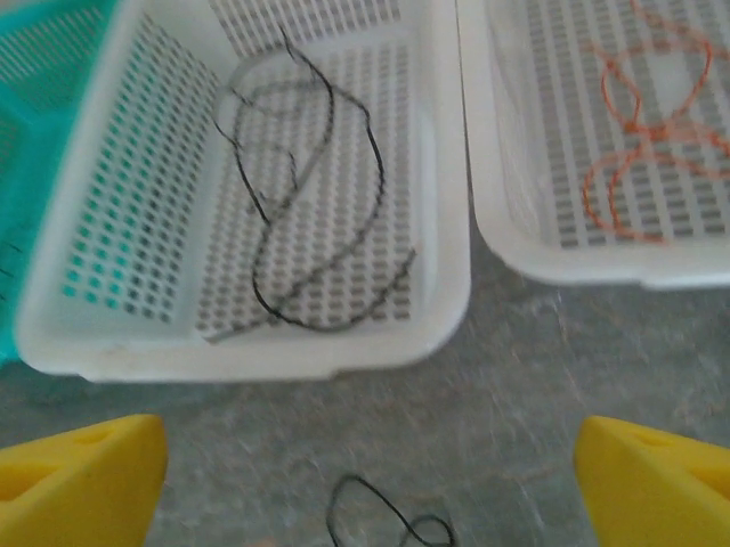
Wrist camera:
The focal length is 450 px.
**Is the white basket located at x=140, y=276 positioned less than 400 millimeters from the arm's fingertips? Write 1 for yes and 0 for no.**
1

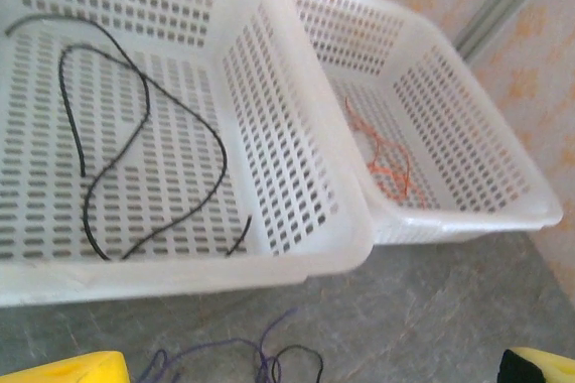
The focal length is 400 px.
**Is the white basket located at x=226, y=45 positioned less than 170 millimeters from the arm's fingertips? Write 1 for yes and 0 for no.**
0

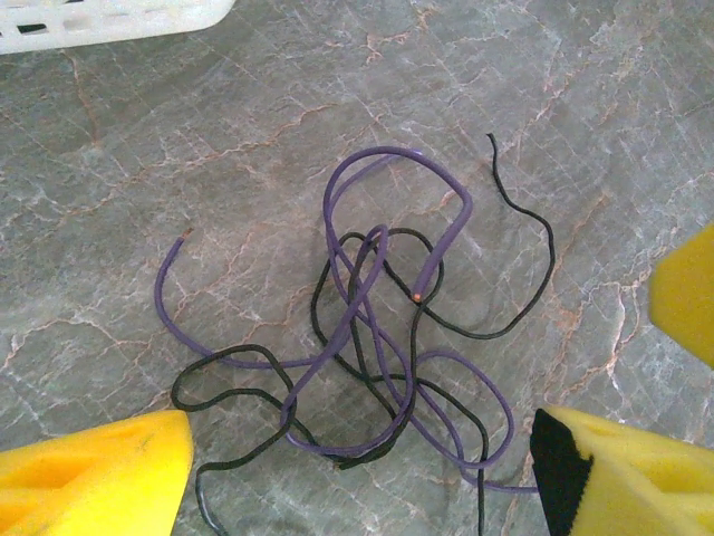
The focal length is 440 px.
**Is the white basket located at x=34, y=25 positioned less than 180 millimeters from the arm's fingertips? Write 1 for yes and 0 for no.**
1

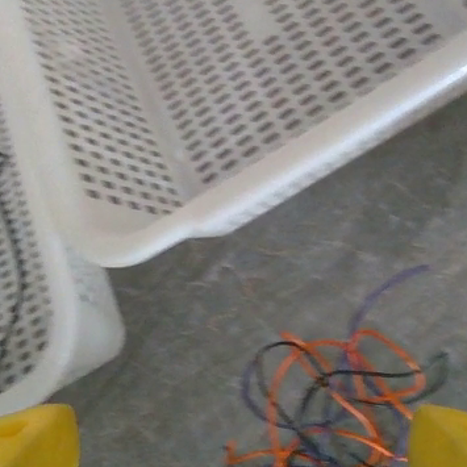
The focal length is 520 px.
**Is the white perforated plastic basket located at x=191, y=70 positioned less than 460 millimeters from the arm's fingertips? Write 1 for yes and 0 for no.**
1

